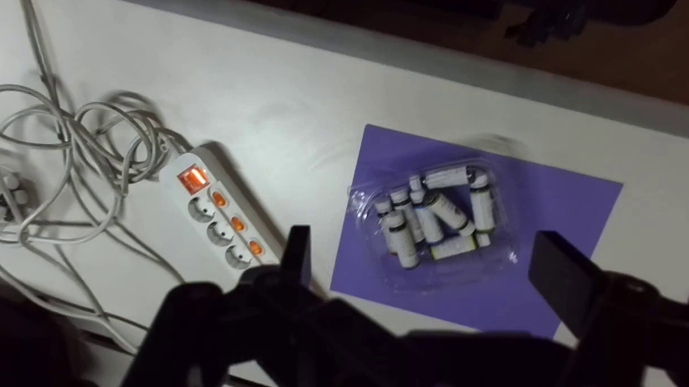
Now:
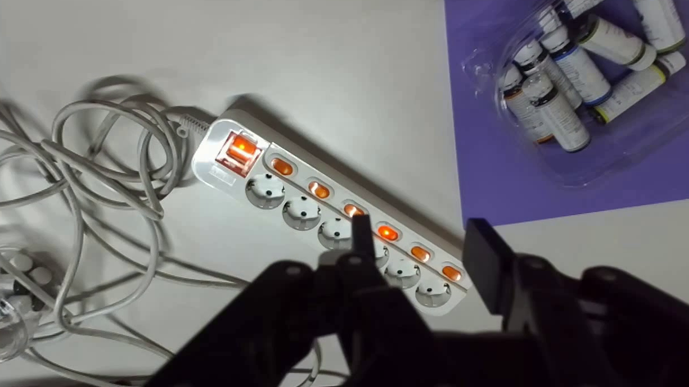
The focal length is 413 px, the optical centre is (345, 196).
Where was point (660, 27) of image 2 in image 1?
[479, 216]
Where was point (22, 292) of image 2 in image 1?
[3, 204]
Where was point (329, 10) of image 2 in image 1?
[289, 116]
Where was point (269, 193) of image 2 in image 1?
[205, 211]
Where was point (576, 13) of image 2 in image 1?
[431, 187]
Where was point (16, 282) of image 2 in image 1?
[2, 195]
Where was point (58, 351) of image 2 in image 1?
[4, 254]
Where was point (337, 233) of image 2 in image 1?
[240, 256]
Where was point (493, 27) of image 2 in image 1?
[387, 170]
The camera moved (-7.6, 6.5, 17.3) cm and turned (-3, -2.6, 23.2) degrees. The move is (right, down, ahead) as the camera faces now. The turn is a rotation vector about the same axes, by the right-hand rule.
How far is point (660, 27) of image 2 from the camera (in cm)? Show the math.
Same point in image 1: (479, 216)
Lens distortion: small
Corrected for the turn = (479, 216) rotated by (3, 2.6, -23.2) degrees = (492, 136)
Parallax in x = 492 - 660 = -168 px
Pixels from centre = 492 - 345 = 147 px
Depth = (focal length * move right - pixels from centre * move ahead) / parallax = (413 * (-7.6) - 147 * 17.3) / (-168) = (-3138.8 - 2543.1) / (-168) = -5681.9 / (-168) = 33.8 cm
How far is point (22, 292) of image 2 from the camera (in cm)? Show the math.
Same point in image 1: (3, 204)
Lens distortion: small
Corrected for the turn = (3, 204) rotated by (3, 2.6, -23.2) degrees = (60, 308)
Parallax in x = 60 - 22 = 38 px
Pixels from centre = 60 - 345 = -285 px
Depth = (focal length * move right - pixels from centre * move ahead) / parallax = (413 * (-7.6) - (-285) * 17.3) / 38 = (-3138.8 - (-4930.5)) / 38 = 1791.7 / 38 = 47.1 cm
